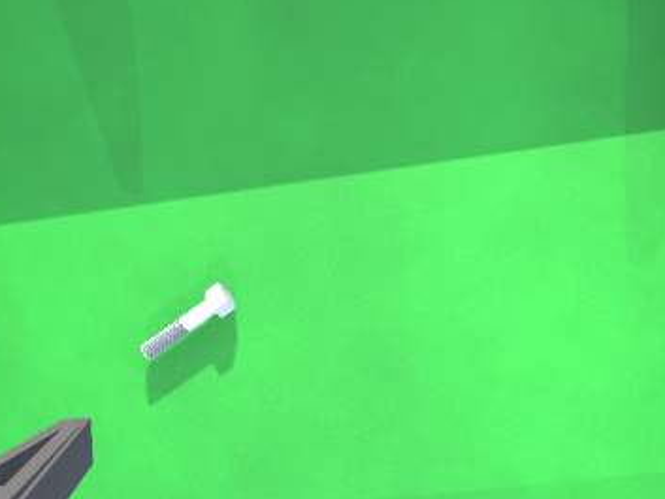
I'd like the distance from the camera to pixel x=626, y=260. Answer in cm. roughly 15.3 centimeters
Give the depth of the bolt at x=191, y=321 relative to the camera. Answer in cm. roughly 16.0 centimeters
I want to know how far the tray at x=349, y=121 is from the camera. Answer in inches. roughly 6.5 inches
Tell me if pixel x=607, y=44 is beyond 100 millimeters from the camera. yes
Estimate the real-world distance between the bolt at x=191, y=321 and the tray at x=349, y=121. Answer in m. roughly 0.058 meters
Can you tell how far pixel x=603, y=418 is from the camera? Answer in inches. roughly 5.9 inches
